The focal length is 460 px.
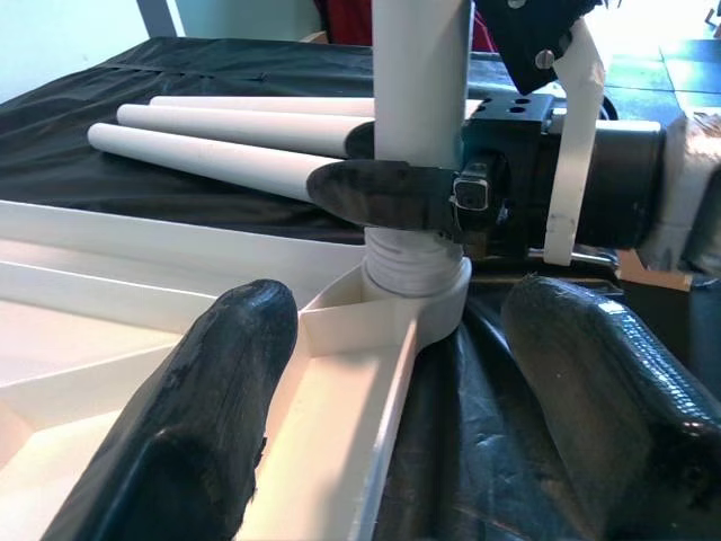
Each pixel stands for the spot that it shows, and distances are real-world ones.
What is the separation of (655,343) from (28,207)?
1.241 ft

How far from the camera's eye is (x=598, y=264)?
28.7cm

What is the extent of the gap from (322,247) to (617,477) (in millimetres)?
215

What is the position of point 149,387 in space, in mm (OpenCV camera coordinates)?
(-30, 16, 63)

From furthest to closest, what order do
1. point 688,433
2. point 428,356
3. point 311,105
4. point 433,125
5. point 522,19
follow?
point 311,105, point 428,356, point 433,125, point 522,19, point 688,433

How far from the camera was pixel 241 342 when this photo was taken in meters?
0.073

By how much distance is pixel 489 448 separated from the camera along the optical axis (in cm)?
19.7

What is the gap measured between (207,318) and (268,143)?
15.36 inches

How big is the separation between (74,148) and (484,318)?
0.439m

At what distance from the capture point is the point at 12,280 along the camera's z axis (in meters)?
0.270

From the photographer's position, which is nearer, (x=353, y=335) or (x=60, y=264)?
(x=353, y=335)

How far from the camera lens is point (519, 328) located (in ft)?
0.318

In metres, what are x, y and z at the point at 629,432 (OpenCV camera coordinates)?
(0.036, 0.022, 0.062)

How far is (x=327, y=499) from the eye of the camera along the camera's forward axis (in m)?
0.171

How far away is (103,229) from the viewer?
30.6cm

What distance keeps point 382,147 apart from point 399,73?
0.108 feet

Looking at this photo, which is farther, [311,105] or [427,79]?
[311,105]

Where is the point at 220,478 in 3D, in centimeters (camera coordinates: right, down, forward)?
(-2.0, 2.9, 6.2)

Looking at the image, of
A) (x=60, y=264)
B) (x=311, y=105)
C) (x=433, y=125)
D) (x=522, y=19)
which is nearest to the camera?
(x=522, y=19)

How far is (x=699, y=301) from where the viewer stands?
0.276 meters

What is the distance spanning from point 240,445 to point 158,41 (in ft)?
3.015

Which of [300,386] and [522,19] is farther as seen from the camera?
[300,386]

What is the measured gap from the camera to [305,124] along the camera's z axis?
425mm
